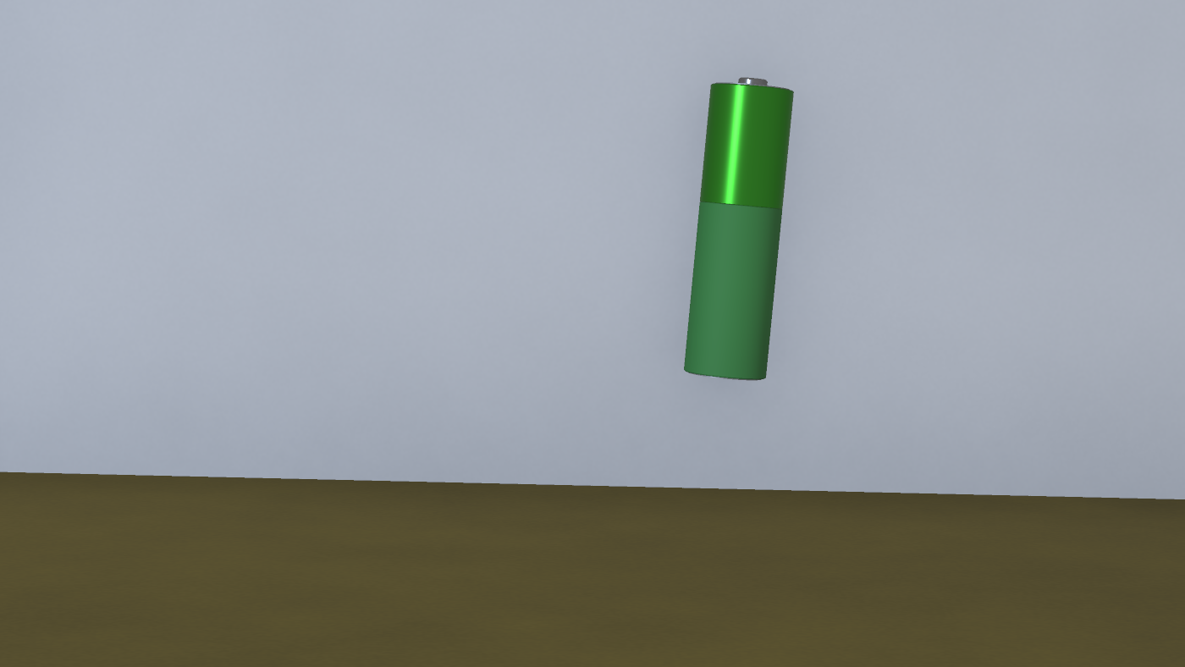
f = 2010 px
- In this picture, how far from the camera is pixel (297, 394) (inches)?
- 14.0 inches.
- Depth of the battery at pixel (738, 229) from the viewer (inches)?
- 13.4 inches.
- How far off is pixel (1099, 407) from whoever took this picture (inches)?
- 14.0 inches.
